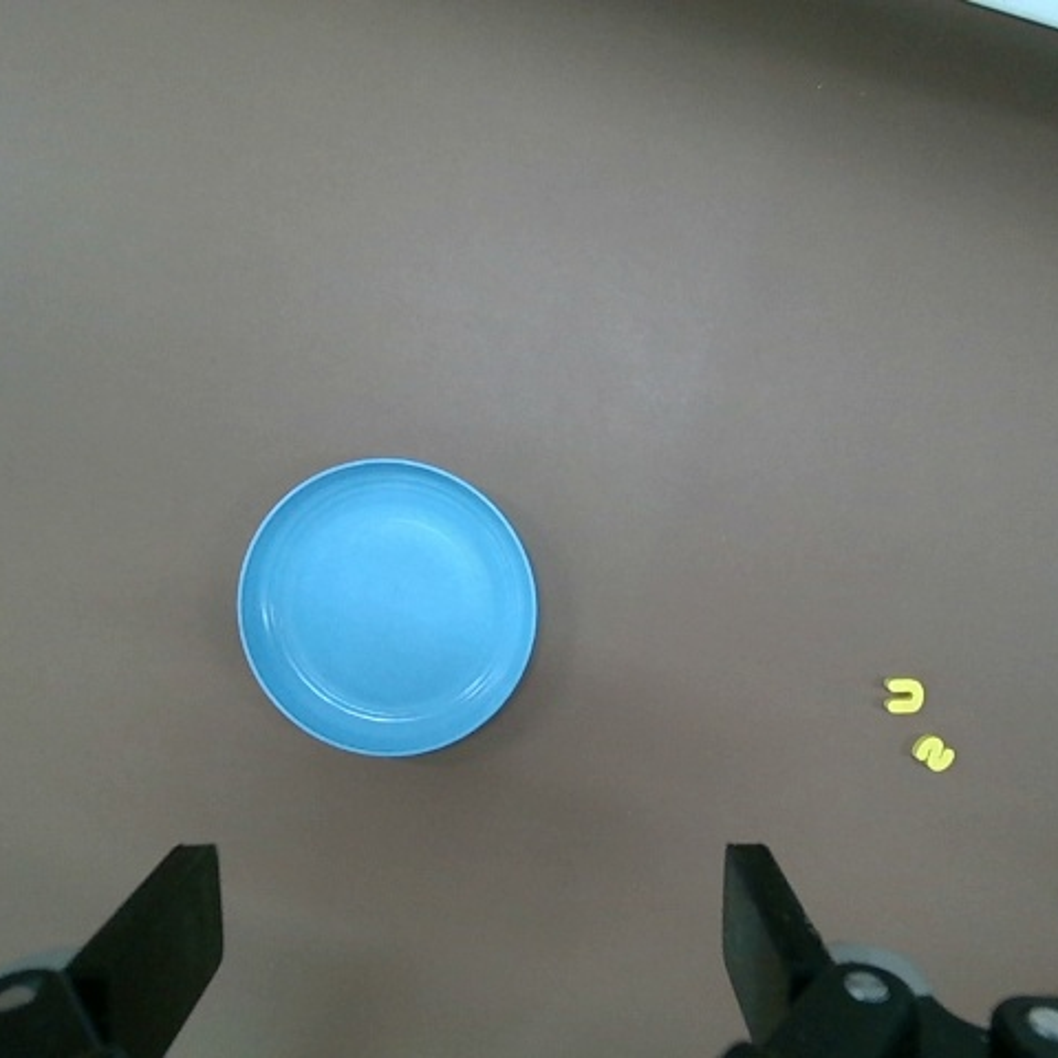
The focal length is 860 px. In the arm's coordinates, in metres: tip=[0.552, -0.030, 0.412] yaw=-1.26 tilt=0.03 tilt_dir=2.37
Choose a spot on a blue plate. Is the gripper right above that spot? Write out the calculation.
Blue plate: at (391, 607)
Where the gripper would land: (531, 571)
Offset right in the picture ~ -0.096 m
Offset up in the picture ~ -0.026 m
Picture right, in the arm's axes = (cos(yaw), sin(yaw)) = (cos(-1.26), sin(-1.26)) = (0.306, -0.952)
Picture up, in the arm's axes = (-sin(yaw), cos(yaw)) = (0.952, 0.306)
Move = offset right * picture right + offset up * picture up = -0.096 * (0.306, -0.952) + (-0.026) * (0.952, 0.306) = (-0.054, 0.083) m
Goal = tip + move = (0.552, -0.030) + (-0.054, 0.083) = (0.498, 0.053) m
Distance to move = sqrt((-0.054)**2 + 0.083**2) = 0.099 m
Lined up (within 0.02 m)? 0.099 >= 0.02, so no
